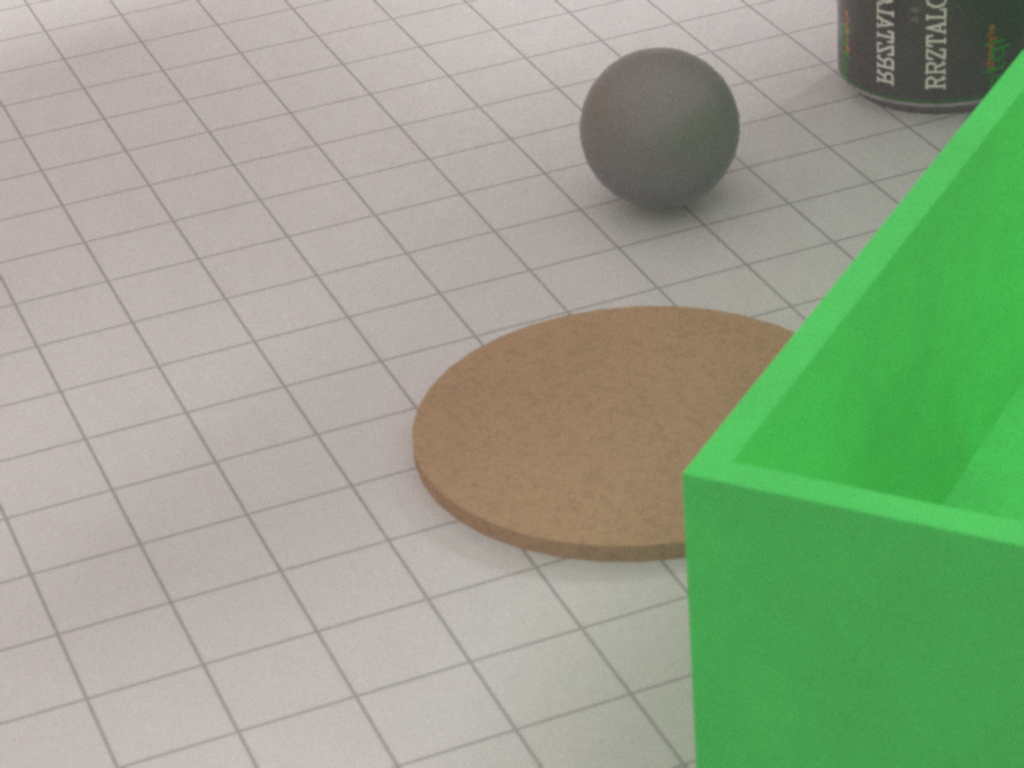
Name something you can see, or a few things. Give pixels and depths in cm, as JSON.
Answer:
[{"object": "coaster", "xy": [587, 427], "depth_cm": 57.8}]

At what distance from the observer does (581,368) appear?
1.967 ft

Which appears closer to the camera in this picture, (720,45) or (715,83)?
(715,83)

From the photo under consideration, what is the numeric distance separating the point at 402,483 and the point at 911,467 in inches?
4.46

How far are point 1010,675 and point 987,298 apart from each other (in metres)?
0.14

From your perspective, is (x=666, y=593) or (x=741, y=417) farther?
(x=666, y=593)

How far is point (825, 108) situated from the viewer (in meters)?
0.71

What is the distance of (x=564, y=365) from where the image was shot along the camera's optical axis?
0.60m

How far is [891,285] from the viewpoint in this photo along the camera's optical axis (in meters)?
0.49

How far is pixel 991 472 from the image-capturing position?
1.815 feet

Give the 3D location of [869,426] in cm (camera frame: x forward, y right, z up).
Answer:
(49.2, 6.6, -0.8)

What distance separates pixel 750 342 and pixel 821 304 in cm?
13.1

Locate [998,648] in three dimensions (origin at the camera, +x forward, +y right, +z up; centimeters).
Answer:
(41.7, 7.6, -4.1)

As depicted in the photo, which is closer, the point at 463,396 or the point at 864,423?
the point at 864,423

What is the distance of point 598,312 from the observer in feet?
2.04

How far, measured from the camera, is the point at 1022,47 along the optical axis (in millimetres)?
702

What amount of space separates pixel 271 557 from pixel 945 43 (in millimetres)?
247

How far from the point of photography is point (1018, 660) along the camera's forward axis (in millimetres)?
416
